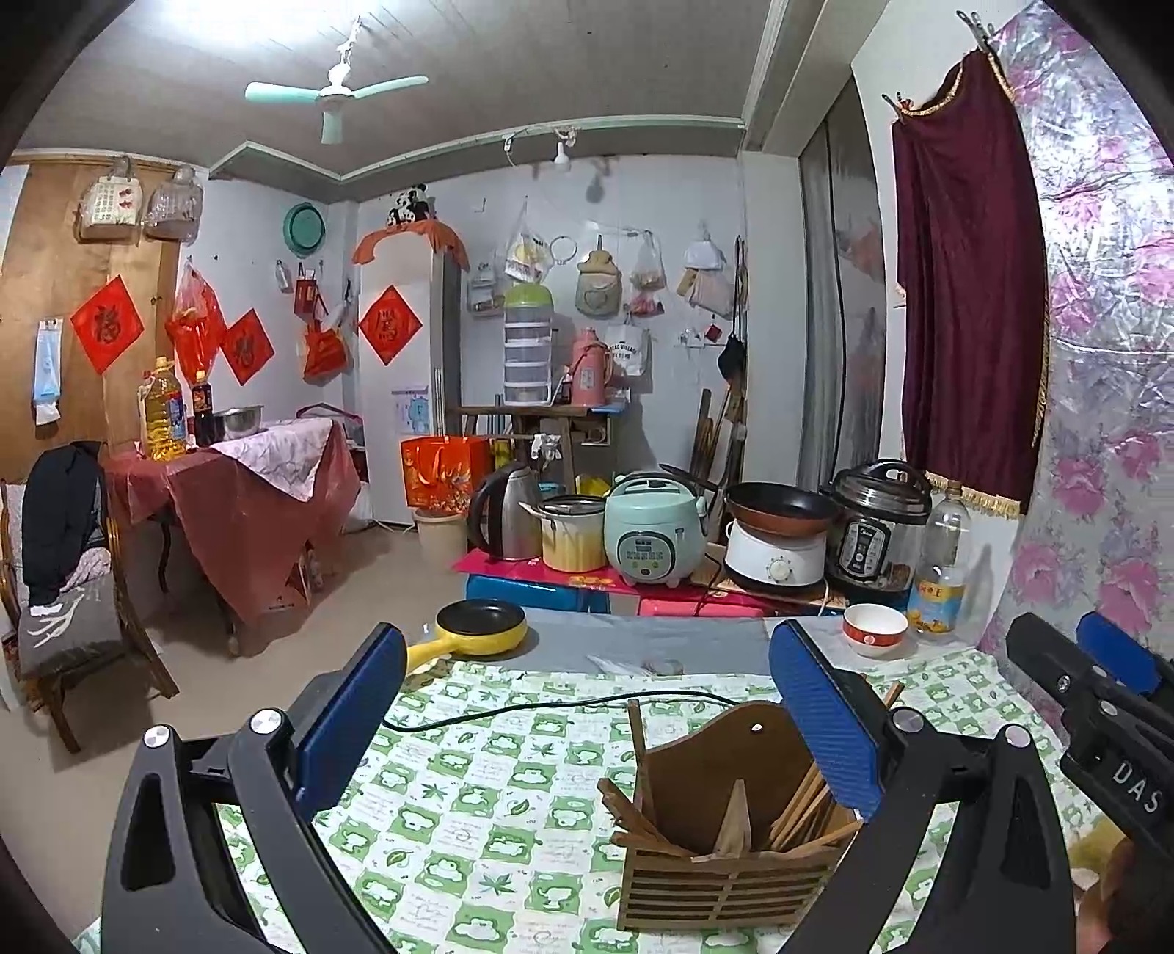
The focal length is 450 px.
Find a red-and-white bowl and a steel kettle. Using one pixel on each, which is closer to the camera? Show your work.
Red-and-white bowl: at (874, 627), depth ≈ 62.0 cm
Steel kettle: at (515, 534), depth ≈ 107.1 cm
Compare the depths: 62.0 < 107.1
Closer: red-and-white bowl
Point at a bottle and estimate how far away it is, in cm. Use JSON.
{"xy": [939, 584], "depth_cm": 60.2}
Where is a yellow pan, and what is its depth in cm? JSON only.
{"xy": [470, 627], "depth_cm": 68.3}
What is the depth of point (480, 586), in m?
1.02
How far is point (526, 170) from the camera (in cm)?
213.2
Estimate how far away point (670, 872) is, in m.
0.21
